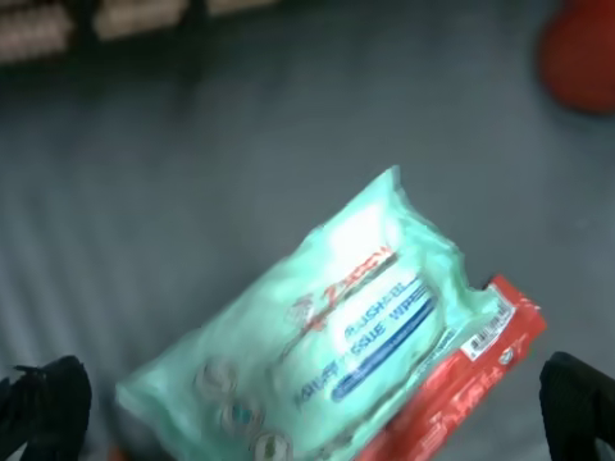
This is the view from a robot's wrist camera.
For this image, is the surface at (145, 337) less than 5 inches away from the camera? No
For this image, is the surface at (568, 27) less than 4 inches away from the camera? No
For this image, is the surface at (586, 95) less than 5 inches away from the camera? No
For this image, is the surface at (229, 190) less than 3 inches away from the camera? No
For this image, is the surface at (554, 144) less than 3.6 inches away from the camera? No
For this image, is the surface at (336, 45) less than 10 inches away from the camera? Yes
